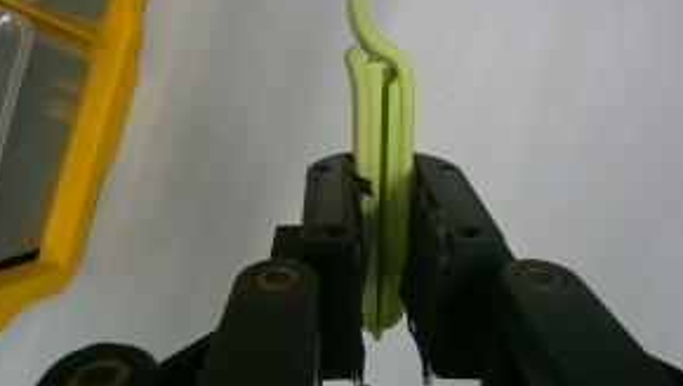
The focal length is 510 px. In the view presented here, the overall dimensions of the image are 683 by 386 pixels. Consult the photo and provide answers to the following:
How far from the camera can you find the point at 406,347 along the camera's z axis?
0.288 metres

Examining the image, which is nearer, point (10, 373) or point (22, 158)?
point (22, 158)

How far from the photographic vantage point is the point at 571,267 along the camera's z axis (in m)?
0.281

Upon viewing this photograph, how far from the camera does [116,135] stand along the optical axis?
0.921 ft

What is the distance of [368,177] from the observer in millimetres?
100

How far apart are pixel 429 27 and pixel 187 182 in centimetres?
16.0

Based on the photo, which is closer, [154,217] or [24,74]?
[24,74]

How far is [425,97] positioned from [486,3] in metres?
0.060

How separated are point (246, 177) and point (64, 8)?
120 mm

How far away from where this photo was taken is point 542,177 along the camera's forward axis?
0.279 m

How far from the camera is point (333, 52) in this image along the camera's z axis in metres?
0.280

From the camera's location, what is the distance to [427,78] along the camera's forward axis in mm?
278

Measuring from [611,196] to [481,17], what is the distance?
0.391 feet

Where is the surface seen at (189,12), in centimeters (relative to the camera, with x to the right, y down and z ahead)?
(-8.5, -10.1, 28.1)

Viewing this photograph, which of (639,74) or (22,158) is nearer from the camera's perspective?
(22,158)

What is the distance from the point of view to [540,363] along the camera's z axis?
0.059m

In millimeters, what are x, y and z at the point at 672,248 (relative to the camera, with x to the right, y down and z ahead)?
(177, 29, 276)

